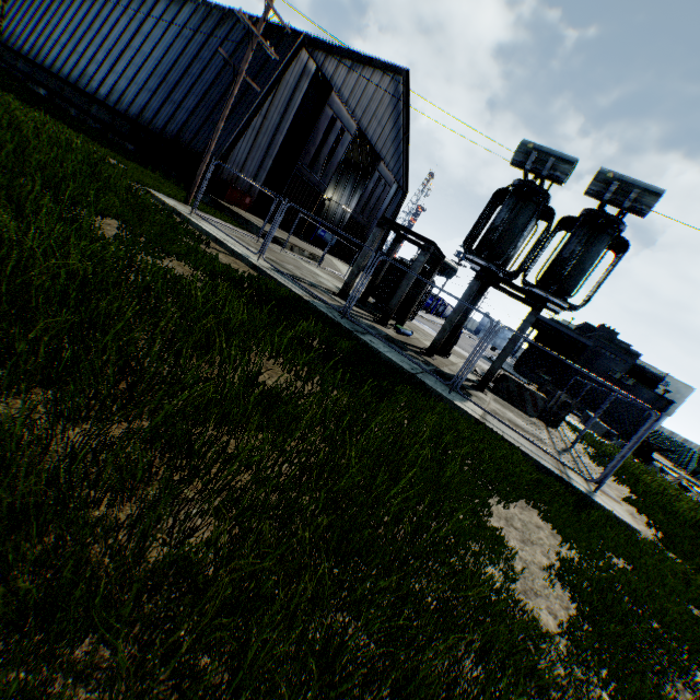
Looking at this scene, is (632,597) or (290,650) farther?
(632,597)

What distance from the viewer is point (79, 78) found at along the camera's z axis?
89.6 ft

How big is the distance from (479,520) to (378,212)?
40130mm

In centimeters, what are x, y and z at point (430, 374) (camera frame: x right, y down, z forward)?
(214, 65, 930)

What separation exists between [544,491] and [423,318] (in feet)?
102

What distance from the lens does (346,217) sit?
46938 millimetres

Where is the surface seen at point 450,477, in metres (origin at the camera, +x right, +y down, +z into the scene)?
(1.23, 1.56, 4.29)

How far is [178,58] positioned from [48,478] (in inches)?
1268

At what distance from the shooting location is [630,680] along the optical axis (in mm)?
2898

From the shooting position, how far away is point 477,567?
334cm

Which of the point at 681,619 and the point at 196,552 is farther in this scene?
the point at 681,619

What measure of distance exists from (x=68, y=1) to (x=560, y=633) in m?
49.7

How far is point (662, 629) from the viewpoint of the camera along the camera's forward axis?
3.65 meters

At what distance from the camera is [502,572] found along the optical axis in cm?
351

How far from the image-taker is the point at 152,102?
2417 centimetres

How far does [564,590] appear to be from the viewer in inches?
147

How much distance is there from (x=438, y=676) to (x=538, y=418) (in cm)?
1385

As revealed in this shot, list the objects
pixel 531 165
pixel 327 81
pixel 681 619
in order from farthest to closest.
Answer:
pixel 327 81 → pixel 531 165 → pixel 681 619

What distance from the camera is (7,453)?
1790mm

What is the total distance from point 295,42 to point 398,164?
18.6 meters

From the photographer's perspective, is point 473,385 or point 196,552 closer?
point 196,552

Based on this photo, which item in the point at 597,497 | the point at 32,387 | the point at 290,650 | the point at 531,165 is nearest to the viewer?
the point at 290,650

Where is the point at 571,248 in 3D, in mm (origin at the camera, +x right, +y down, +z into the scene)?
(6996, -3195, 11055)
